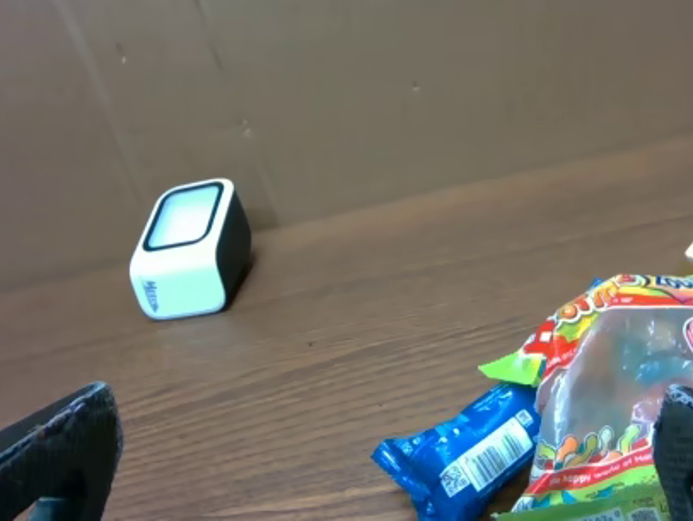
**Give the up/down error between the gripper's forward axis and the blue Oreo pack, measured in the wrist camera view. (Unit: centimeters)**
down 14.5 cm

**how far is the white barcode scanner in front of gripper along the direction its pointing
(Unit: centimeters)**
36.6 cm

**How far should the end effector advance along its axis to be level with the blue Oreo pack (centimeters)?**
11.5 cm

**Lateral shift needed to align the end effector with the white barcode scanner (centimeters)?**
left 17.4 cm

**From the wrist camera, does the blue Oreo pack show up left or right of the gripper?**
right

